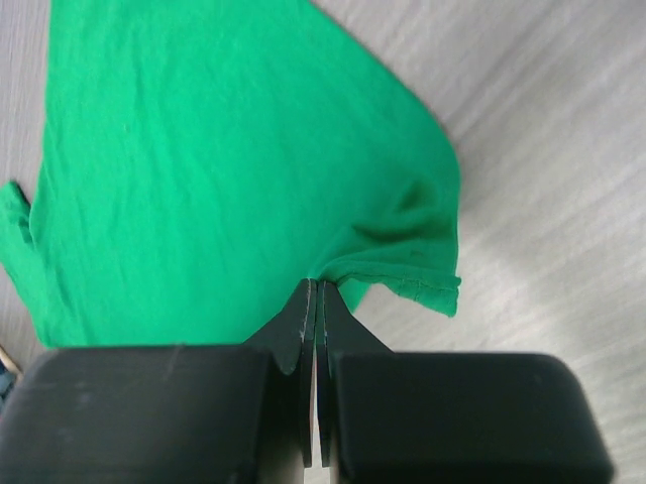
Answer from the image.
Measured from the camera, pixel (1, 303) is 619 millimetres away.
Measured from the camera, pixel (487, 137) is 197 millimetres away.
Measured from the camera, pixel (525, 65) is 179 millimetres away.
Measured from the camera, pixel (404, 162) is 220 millimetres away.
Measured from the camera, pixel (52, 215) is 435 millimetres away.
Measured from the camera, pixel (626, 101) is 166 millimetres away.
